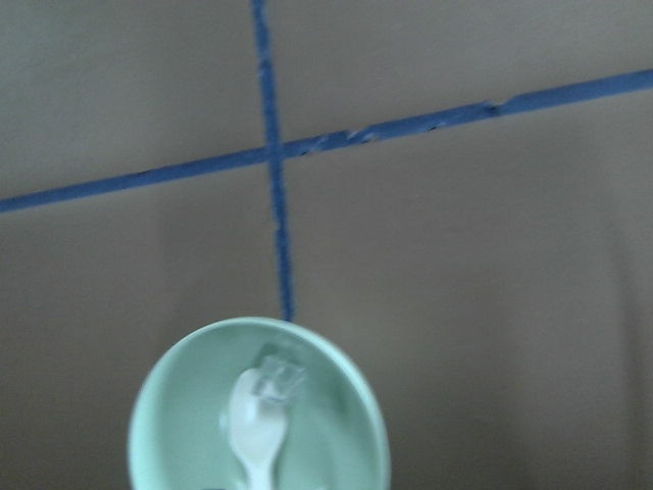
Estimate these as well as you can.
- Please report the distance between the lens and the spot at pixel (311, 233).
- 28.7 centimeters
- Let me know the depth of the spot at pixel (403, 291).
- 27.2 centimeters
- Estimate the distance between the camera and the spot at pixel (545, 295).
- 25.2 centimeters
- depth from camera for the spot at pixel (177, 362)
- 25.1 centimeters
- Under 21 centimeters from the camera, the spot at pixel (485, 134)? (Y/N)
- N
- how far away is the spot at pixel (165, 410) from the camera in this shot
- 25.9 centimeters
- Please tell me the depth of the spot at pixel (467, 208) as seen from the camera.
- 26.3 centimeters
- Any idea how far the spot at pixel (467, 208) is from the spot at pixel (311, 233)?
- 9.2 centimeters
